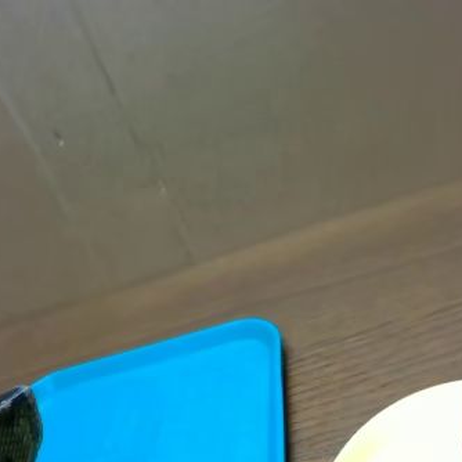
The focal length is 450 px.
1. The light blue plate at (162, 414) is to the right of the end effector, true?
no
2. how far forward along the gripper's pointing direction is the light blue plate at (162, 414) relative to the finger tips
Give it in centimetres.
Roughly 21.9 centimetres ahead of the tips.
